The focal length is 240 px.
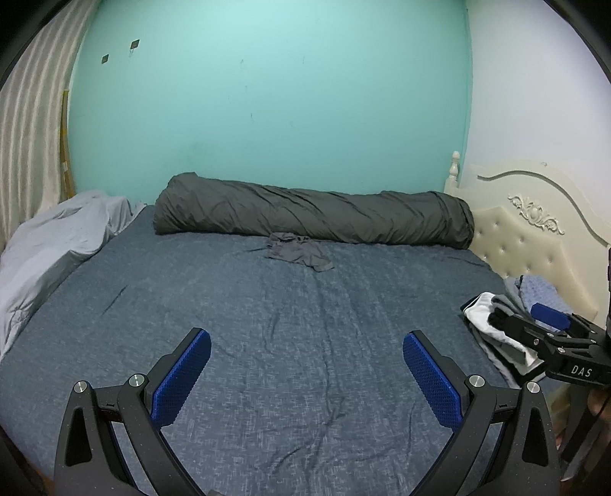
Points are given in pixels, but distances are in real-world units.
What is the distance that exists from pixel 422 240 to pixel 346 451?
1.101m

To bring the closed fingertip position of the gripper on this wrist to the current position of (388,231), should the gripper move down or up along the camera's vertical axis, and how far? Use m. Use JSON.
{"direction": "up", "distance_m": 0.173}

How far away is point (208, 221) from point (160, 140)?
68.2cm

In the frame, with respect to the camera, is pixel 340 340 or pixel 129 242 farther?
pixel 129 242

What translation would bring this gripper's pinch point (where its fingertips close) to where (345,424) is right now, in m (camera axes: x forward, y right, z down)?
(0.260, 0.081, 0.306)

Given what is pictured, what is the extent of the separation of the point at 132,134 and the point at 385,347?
1.713m

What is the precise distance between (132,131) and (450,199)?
6.505ft

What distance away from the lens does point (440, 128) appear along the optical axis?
1.156 m

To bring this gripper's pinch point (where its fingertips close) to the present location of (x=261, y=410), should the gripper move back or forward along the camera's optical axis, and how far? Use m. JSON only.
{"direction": "forward", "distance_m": 0.273}

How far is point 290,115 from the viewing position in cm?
111.2

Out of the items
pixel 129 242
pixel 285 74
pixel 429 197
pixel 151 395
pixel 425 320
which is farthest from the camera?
pixel 429 197

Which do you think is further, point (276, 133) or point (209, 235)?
point (276, 133)

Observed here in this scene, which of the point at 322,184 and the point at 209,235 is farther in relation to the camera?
the point at 322,184

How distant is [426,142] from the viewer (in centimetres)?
120.9

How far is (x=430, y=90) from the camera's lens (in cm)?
103.3

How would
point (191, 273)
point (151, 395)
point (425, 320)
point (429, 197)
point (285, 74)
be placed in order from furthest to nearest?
point (429, 197) > point (285, 74) > point (191, 273) > point (425, 320) > point (151, 395)

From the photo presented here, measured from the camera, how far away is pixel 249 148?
1181 millimetres

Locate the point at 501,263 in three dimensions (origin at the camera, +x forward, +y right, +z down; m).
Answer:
(0.894, 1.004, 0.022)

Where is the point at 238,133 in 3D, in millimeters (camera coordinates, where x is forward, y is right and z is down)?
(1133, -377, -696)

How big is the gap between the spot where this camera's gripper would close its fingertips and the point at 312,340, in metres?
0.495

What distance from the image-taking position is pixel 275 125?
1135mm

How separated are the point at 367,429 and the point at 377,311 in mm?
401

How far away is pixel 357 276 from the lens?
89.7cm

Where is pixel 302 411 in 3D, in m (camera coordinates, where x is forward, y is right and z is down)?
(0.413, -0.007, 0.319)

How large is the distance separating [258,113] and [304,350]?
1187mm

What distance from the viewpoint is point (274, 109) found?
108.8cm

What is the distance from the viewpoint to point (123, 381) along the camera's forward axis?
0.353m
